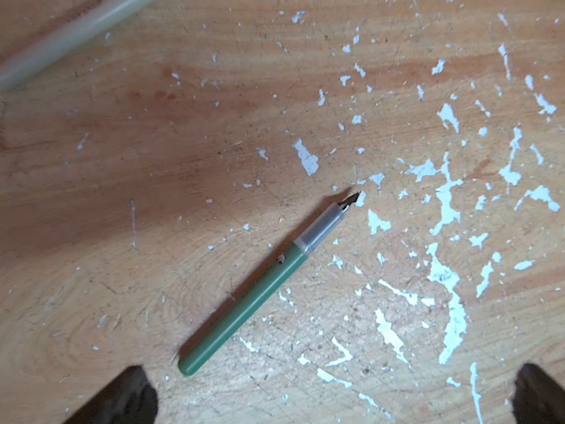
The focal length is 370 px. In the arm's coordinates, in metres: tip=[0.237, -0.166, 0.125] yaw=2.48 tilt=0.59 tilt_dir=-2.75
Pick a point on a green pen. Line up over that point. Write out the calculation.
Green pen: at (261, 290)
Where the gripper would land: (264, 285)
Error right in the image ≈ -0.002 m
Error up in the image ≈ -0.002 m
Image right, in the arm's axes = (cos(yaw), sin(yaw)) = (cos(2.48), sin(2.48)) = (-0.789, 0.614)
Image up, in the arm's axes = (-sin(yaw), cos(yaw)) = (-0.614, -0.789)
Move = error right × image right + error up × image up = -0.002 × (-0.789, 0.614) + (-0.002) × (-0.614, -0.789) = (0.003, 0.000) m
Target = tip + move = (0.237, -0.166) + (0.003, 0.000) = (0.240, -0.166) m
Length of the move = √(0.003² + 0.000²) = 0.003 m
Already lined up (within 0.02 m)? 0.003 < 0.02, so yes
